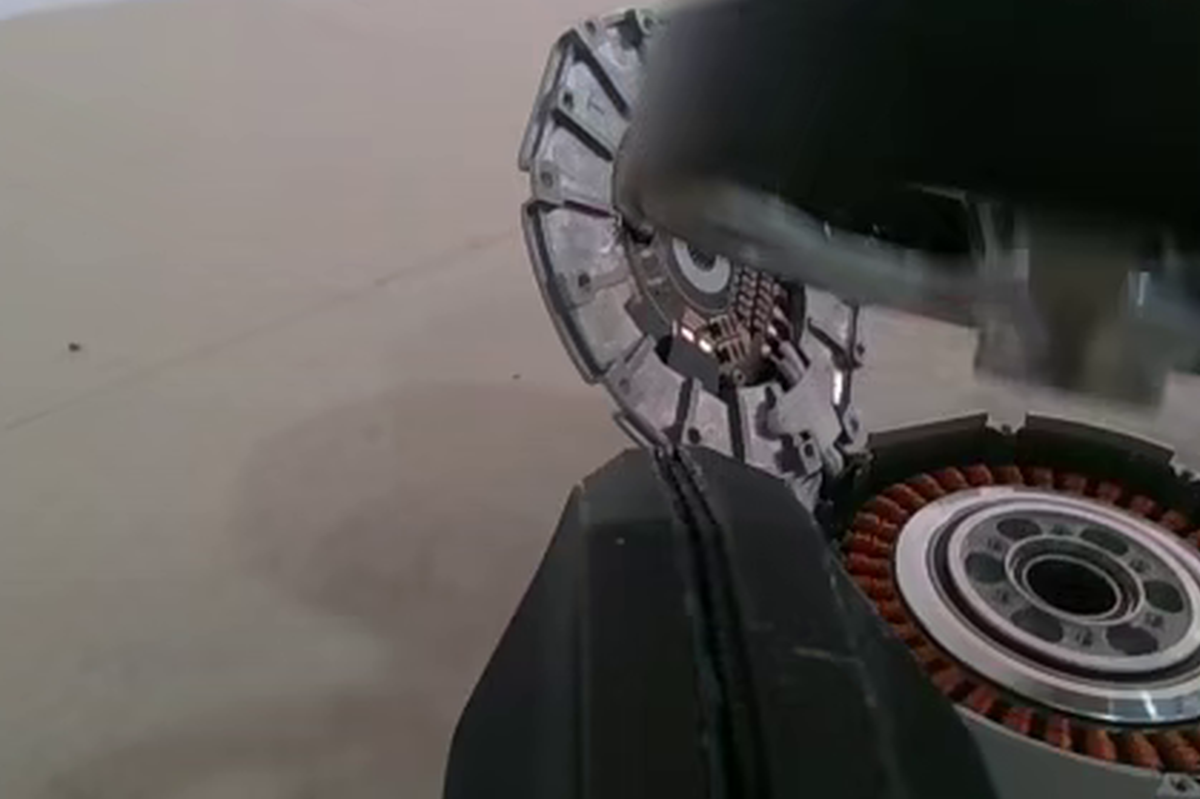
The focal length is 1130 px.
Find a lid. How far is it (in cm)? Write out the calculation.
Location: (717, 356)
Edge pixels: (542, 82), (821, 491)
Apparent size = sqrt((821 - 542)**2 + (491 - 82)**2) = 495 px
Real size ~ 8.4 cm
Depth = focal length * real size / apparent size = 1130 * 8.4 / 495 = 19.2 cm
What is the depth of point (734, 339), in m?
0.194
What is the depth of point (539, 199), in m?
0.166
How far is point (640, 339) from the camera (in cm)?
17.4
